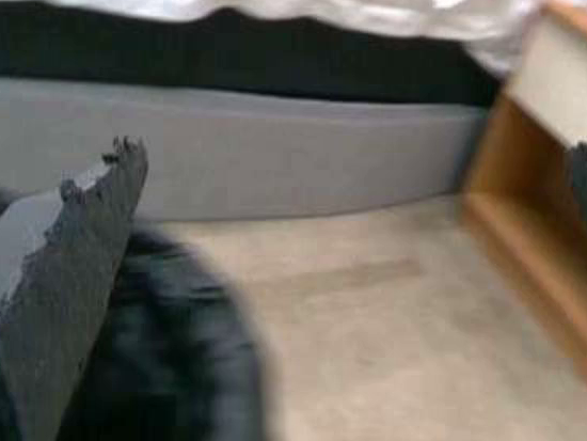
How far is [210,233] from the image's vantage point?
0.87 metres

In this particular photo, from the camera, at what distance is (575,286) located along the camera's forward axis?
1012mm

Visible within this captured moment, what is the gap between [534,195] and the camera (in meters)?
1.18

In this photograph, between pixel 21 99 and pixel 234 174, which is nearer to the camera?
pixel 21 99

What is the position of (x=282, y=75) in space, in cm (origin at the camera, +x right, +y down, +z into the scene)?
(-1.7, -18.4, 86.4)

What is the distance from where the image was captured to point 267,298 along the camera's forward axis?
32.07 inches

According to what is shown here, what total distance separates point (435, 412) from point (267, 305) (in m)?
0.27

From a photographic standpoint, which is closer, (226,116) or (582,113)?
(226,116)

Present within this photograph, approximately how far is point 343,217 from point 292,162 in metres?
0.15

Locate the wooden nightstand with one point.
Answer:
(574, 226)

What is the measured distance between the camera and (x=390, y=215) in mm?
1050

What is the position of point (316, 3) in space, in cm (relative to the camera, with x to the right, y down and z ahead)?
(3.6, -24.9, 77.7)

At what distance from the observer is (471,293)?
3.172 ft

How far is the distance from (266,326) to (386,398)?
0.19 m

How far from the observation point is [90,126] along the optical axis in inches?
30.06

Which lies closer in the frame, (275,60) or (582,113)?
(275,60)

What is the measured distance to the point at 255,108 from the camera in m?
0.85

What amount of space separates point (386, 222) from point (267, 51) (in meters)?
0.37
